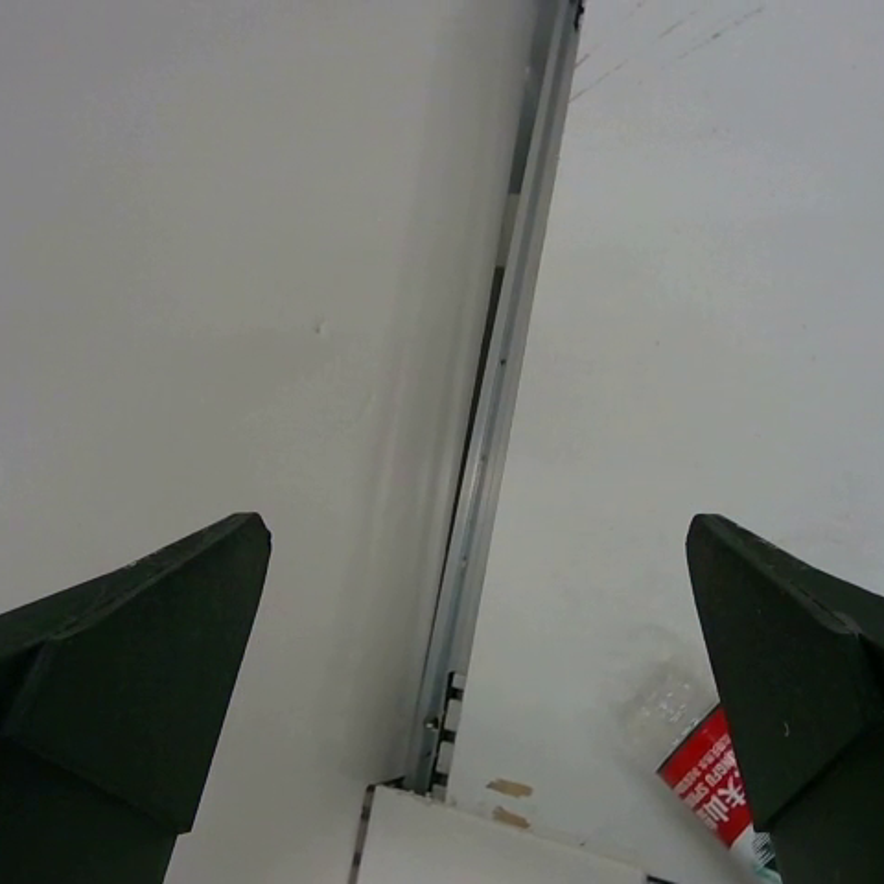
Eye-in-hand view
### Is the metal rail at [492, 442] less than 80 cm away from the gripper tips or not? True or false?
True

